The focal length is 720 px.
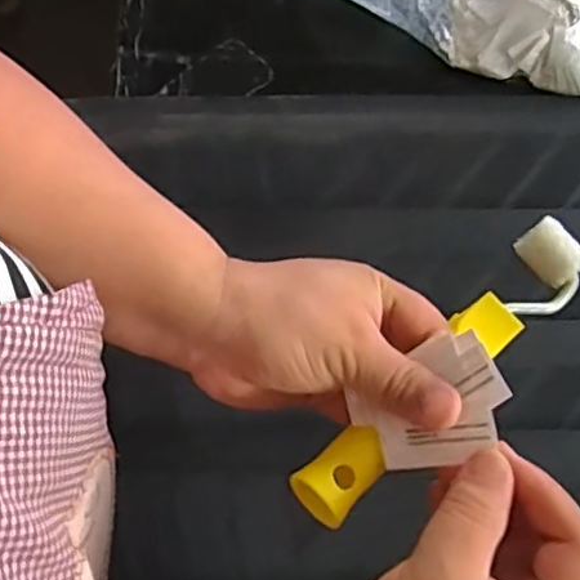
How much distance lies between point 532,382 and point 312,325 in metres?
0.209

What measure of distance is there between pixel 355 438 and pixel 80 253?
14.5 centimetres

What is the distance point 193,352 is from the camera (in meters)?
0.325

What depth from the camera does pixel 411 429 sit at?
1.069 ft

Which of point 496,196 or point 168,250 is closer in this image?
point 168,250

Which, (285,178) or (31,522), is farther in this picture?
(285,178)

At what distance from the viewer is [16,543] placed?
0.239 metres

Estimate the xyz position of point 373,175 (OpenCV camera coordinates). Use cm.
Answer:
(5.5, -7.6, 48.5)

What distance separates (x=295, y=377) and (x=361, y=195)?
0.198 metres

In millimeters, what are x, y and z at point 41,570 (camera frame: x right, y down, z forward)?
(-86, 97, 253)

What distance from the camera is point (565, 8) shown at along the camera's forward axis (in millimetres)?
468

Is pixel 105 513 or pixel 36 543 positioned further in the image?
pixel 105 513

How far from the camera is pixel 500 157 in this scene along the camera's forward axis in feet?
1.632

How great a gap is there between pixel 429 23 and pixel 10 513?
0.388 m

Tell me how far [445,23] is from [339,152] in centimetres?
11.3

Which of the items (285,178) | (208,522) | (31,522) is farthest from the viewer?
(285,178)

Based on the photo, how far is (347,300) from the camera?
0.326m

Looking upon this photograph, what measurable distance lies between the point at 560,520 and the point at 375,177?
0.849 feet

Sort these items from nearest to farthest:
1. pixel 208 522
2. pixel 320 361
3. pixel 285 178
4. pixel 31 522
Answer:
pixel 31 522
pixel 320 361
pixel 208 522
pixel 285 178

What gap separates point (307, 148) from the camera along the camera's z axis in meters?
0.484

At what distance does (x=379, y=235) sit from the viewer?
477 mm

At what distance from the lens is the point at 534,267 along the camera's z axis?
40.4 cm

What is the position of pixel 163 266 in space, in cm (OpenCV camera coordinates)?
(-5.6, -1.0, 31.3)
